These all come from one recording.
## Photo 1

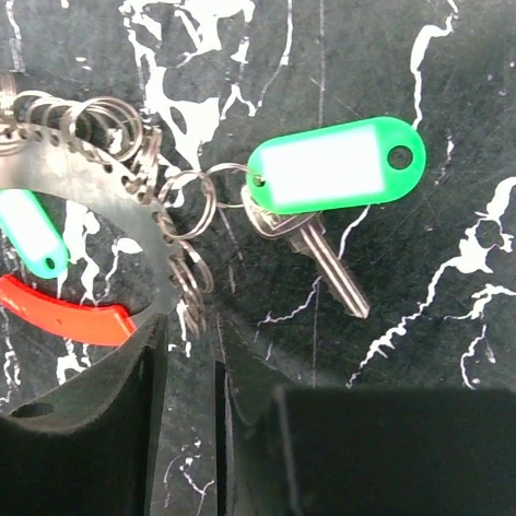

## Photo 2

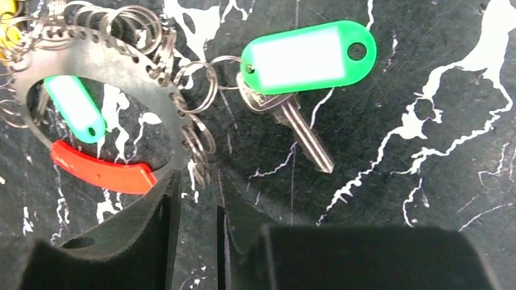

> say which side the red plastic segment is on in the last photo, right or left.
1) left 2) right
1) left
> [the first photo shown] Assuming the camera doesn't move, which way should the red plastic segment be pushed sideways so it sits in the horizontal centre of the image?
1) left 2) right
2) right
